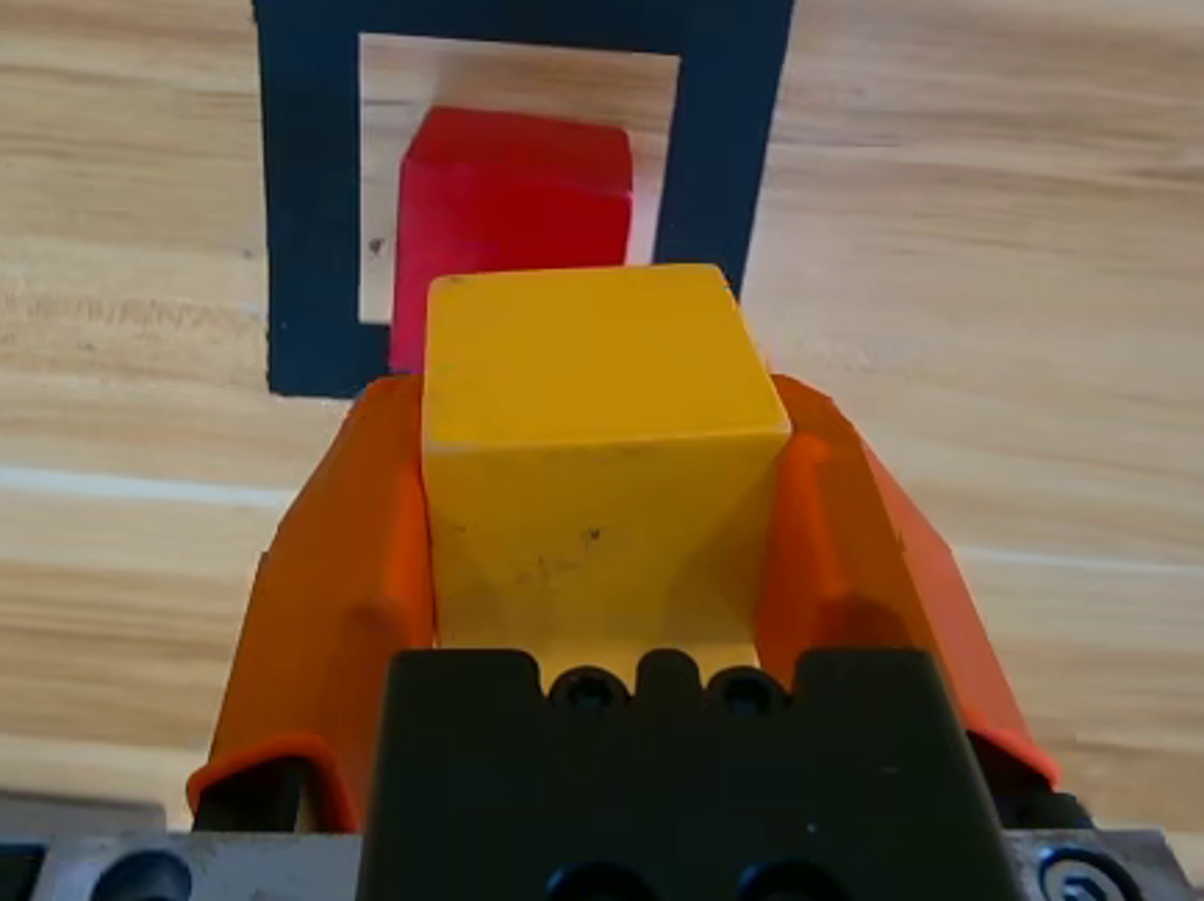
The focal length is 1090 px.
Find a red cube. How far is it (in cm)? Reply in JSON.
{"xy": [503, 189], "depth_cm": 18.0}
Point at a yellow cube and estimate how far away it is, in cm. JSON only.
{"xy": [603, 414], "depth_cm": 12.5}
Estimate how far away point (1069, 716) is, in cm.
28.6
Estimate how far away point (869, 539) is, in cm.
10.8
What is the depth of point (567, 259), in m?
0.185
